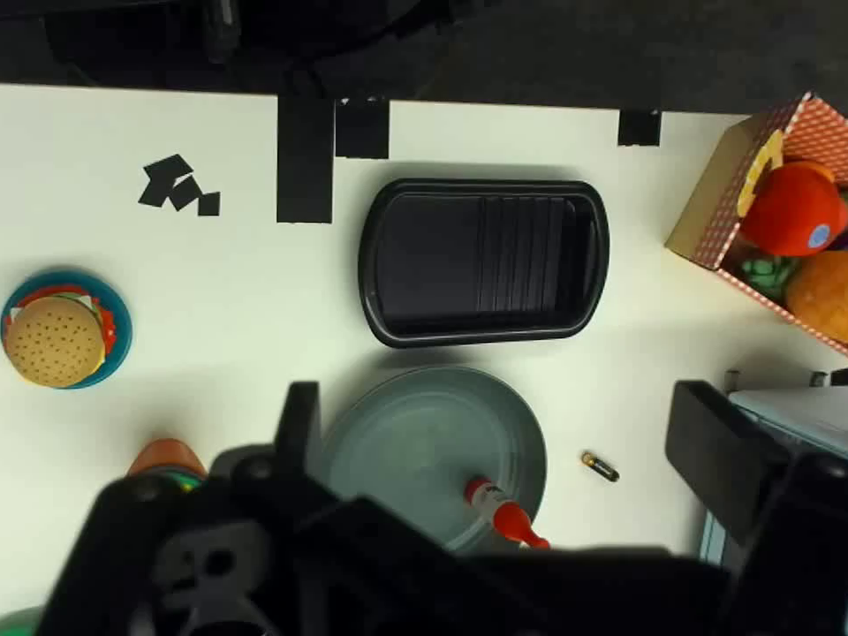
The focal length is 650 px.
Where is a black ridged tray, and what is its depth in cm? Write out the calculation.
Location: (484, 261)
Edge pixels: (483, 179), (483, 343)
Size in pixels = 343 - 179 = 164 px
Physical size ≈ 15.1 cm
Distance = focal length × physical size / size in pixels = 650 × 15.1 / 164 = 59.8 cm
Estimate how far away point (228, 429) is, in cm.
60.1
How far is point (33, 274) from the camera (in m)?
0.523
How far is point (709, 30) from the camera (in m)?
1.510
